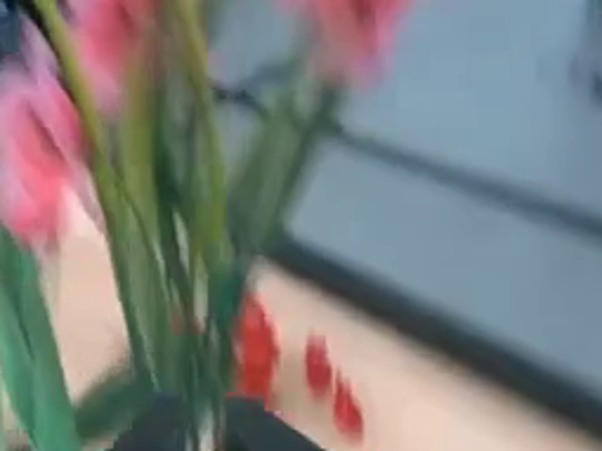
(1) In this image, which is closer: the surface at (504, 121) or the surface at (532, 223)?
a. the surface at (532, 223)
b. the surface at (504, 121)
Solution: a.
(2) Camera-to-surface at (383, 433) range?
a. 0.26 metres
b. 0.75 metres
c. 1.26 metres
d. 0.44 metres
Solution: d.
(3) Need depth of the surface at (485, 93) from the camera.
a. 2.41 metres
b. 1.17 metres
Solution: a.
